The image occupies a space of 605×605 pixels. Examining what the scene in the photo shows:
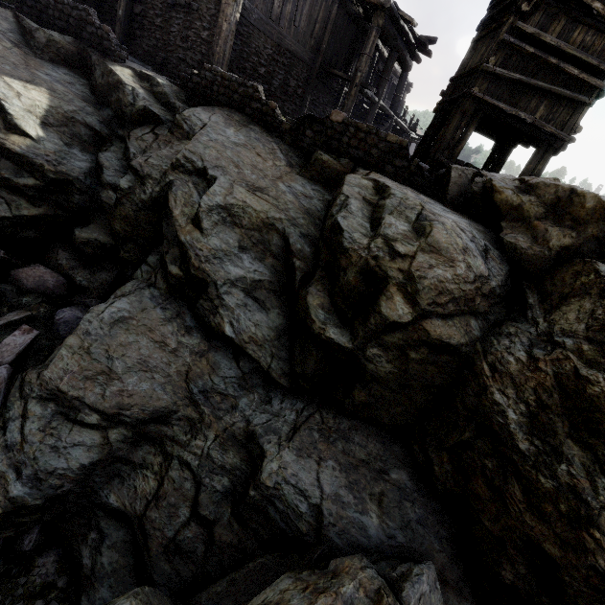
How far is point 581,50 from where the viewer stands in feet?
30.0

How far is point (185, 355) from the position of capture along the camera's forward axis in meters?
5.09

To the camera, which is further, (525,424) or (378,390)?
(378,390)

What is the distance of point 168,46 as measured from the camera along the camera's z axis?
10535mm

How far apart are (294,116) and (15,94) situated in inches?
400

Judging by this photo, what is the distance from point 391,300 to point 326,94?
14598mm

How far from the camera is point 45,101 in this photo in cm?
671

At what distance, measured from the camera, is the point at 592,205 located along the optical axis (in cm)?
402

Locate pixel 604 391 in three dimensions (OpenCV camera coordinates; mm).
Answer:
(2969, 876, 3005)

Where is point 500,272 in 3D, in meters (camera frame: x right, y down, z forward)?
(2.81, -0.42, 4.35)

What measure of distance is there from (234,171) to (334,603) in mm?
6580

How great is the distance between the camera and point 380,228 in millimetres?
4232

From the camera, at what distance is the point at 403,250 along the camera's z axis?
392 cm

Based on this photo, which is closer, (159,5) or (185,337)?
(185,337)

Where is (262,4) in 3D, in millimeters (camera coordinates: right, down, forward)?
(-1308, -9705, 9944)

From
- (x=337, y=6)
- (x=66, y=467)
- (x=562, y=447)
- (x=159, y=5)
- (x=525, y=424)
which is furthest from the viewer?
(x=337, y=6)

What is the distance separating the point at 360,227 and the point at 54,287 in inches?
255

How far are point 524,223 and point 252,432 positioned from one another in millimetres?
5089

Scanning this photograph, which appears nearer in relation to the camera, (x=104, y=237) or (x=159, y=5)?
(x=104, y=237)

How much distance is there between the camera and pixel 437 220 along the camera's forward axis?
428cm

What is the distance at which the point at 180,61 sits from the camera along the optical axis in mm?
10325

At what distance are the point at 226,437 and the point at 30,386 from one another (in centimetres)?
288

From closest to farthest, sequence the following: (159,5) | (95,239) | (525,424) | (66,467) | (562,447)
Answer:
1. (562,447)
2. (525,424)
3. (66,467)
4. (95,239)
5. (159,5)
